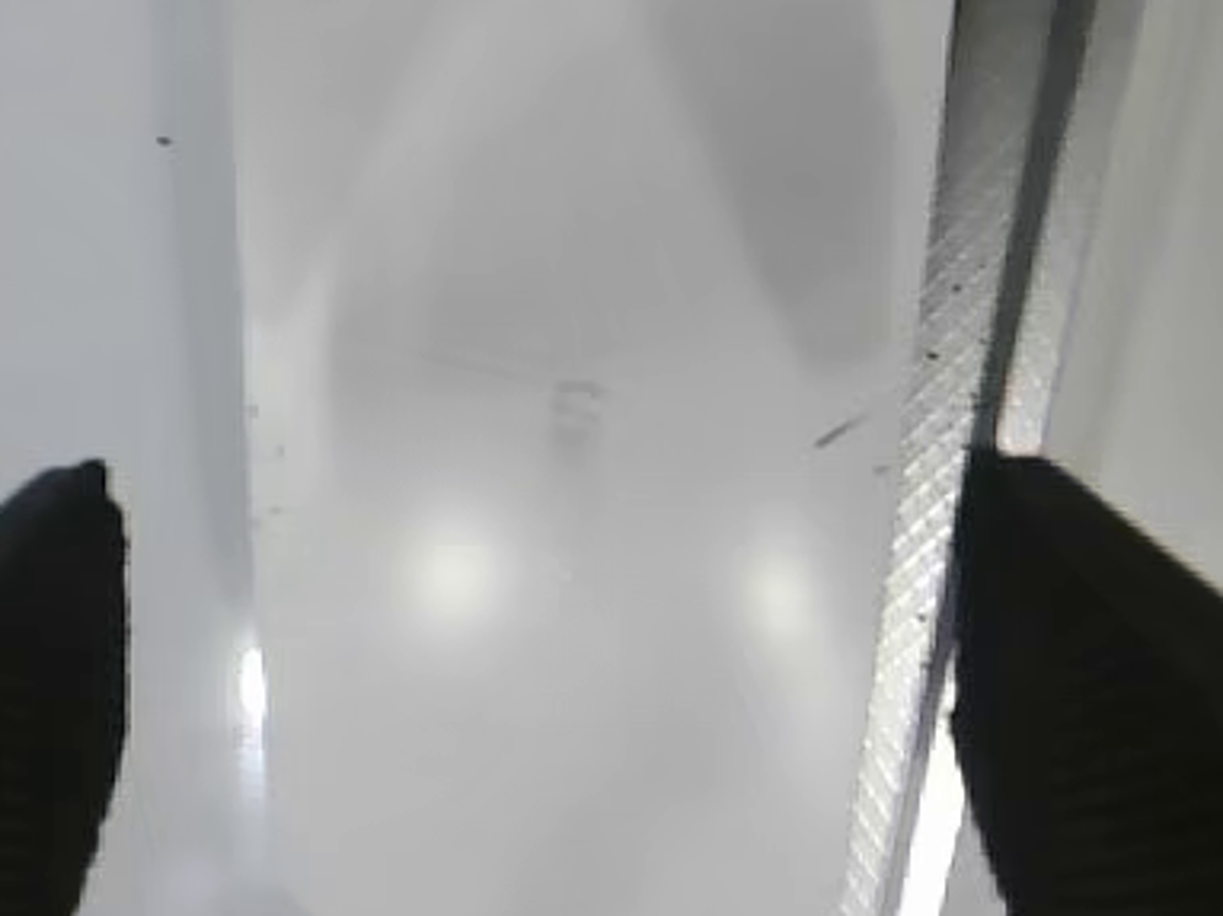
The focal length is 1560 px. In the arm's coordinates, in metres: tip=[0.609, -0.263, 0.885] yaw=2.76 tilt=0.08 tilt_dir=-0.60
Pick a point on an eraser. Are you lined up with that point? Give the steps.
Eraser: pixel (592, 323)
Going straight down, the gripper lands at: (545, 425)
Offset right in the image ≈ 0.004 m
Offset up in the image ≈ 0.010 m
Image right, in the arm's axes = (cos(yaw), sin(yaw)) = (cos(2.76), sin(2.76)) = (-0.928, 0.372)
Image up, in the arm's axes = (-sin(yaw), cos(yaw)) = (-0.372, -0.928)
Move = offset right × image right + offset up × image up = 0.004 × (-0.928, 0.372) + 0.010 × (-0.372, -0.928) = (-0.007, -0.008) m
New position = tip + move = (0.609, -0.263) + (-0.007, -0.008) = (0.602, -0.271) m
Distance to move = √((-0.007)² + (-0.008)²) = 0.011 m
Lined up (within 0.02 m)? 0.011 < 0.02, so yes
